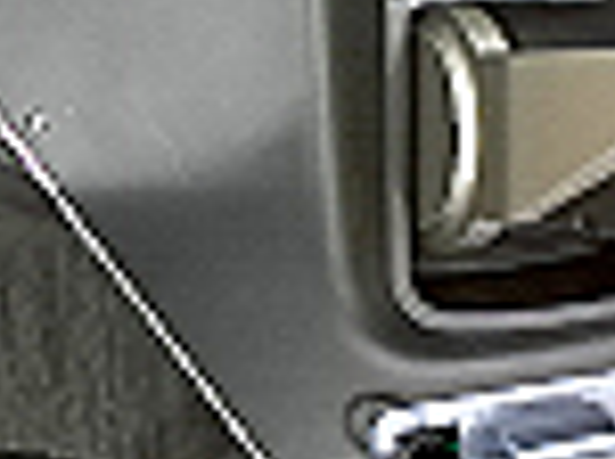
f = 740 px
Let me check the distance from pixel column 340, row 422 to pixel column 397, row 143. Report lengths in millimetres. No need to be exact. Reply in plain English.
Pixel column 397, row 143 lies at a distance from pixel column 340, row 422 of about 159 millimeters.

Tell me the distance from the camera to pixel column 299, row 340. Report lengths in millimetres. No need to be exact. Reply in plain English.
From the viewpoint of this photo, pixel column 299, row 340 is 404 millimeters away.

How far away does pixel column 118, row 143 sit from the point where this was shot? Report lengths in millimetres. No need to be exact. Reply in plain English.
The scene depth at pixel column 118, row 143 is 370 millimeters.

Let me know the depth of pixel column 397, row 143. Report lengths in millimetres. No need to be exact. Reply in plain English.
The z-distance from the camera to pixel column 397, row 143 is 371 millimeters.

